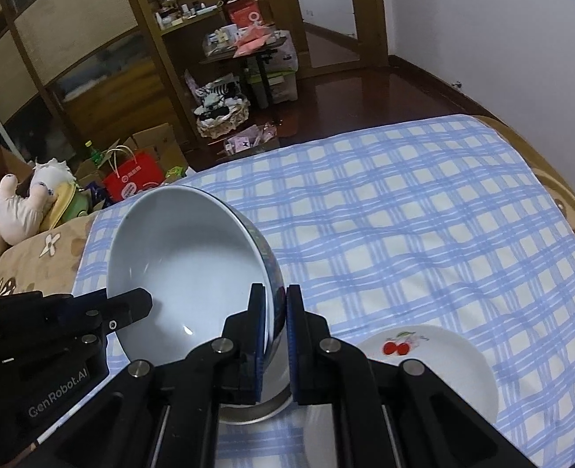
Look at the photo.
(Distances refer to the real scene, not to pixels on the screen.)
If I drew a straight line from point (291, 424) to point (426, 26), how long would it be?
200.1 centimeters

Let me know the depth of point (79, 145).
118.3 centimeters

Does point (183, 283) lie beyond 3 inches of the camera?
Yes

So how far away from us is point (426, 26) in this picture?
118.6 centimeters

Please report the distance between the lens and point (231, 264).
15.7 centimeters

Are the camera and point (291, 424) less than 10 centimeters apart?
No

